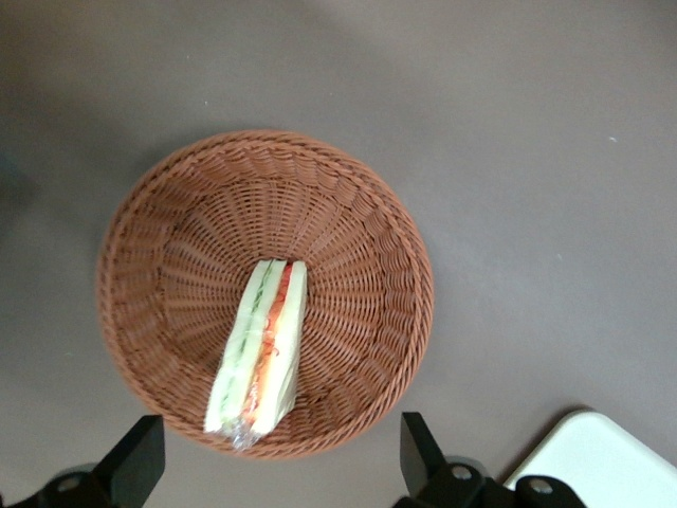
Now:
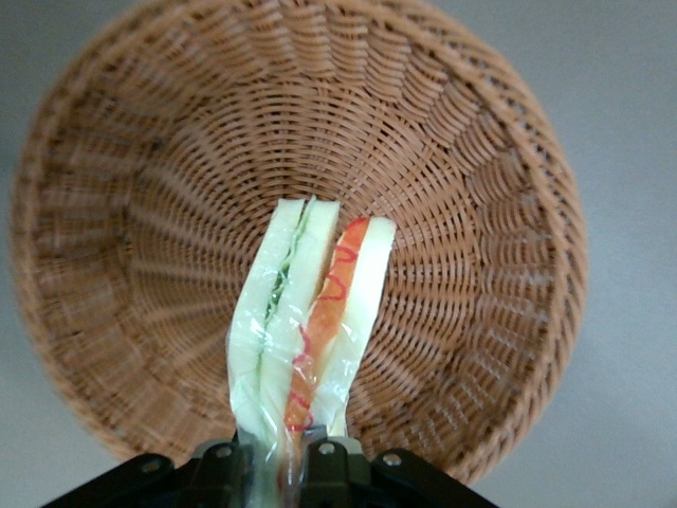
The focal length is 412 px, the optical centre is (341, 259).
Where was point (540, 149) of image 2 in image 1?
[392, 206]
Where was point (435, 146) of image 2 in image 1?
[342, 207]
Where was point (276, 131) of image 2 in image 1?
[249, 211]
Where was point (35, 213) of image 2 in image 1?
[111, 279]
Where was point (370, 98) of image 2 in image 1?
[301, 185]
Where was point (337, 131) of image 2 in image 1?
[285, 206]
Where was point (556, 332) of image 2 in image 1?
[421, 304]
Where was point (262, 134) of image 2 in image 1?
[241, 213]
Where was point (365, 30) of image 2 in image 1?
[291, 155]
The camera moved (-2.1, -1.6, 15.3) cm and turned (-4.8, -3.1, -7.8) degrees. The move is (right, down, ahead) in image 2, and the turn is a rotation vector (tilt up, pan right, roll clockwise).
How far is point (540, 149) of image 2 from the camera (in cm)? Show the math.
In image 1: (392, 206)
Lens distortion: small
With the camera's turn undone = (392, 206) rotated by (4.8, 3.1, 7.8) degrees = (425, 179)
Parallax in x = 425 - 540 = -115 px
Pixels from centre = 425 - 341 = 84 px
Depth = (focal length * move right - pixels from centre * move ahead) / parallax = (412 * (-2.1) - 84 * 15.3) / (-115) = (-865.2 - 1285.2) / (-115) = -2150.4 / (-115) = 18.7 cm
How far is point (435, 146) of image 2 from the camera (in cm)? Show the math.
In image 1: (342, 207)
Lens distortion: small
With the camera's turn undone = (342, 207) rotated by (4.8, 3.1, 7.8) degrees = (374, 174)
Parallax in x = 374 - 435 = -61 px
Pixels from centre = 374 - 341 = 33 px
Depth = (focal length * move right - pixels from centre * move ahead) / parallax = (412 * (-2.1) - 33 * 15.3) / (-61) = (-865.2 - 504.9) / (-61) = -1370.1 / (-61) = 22.5 cm
